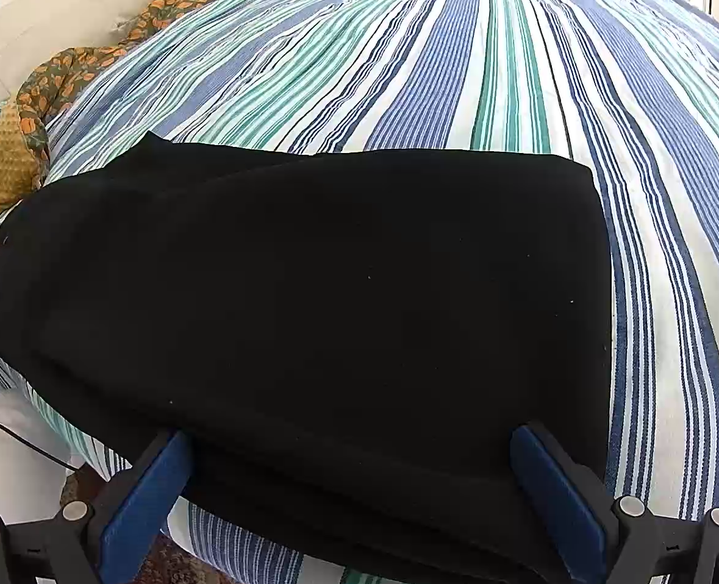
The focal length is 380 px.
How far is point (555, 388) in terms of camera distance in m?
0.11

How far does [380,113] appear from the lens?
0.835ft

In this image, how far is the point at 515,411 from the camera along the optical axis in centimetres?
10.5

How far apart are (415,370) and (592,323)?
68mm

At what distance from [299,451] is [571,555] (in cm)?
7.8

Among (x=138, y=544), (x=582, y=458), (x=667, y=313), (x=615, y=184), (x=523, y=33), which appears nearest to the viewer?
(x=138, y=544)

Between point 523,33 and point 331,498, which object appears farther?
point 523,33

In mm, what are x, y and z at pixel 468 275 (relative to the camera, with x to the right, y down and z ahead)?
(40, -6, 136)

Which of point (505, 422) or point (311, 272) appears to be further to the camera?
point (311, 272)

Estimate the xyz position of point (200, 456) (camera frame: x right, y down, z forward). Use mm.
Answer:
(-53, 54, 108)

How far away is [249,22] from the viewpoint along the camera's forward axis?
66.0 cm

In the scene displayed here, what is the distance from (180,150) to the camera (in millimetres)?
252

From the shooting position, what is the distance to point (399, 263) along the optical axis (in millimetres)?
143

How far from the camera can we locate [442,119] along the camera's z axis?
0.23 m

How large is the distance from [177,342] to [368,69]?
12.05 inches

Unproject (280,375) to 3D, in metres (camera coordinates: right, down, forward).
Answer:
(-0.027, 0.028, 0.122)

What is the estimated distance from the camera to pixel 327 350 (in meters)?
0.13

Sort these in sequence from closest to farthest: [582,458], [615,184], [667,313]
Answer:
[582,458]
[667,313]
[615,184]

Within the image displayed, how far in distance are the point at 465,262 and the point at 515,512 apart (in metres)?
0.09

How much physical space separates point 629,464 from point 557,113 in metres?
0.23

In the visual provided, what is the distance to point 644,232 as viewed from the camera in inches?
5.56

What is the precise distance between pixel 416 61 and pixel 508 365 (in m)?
0.31
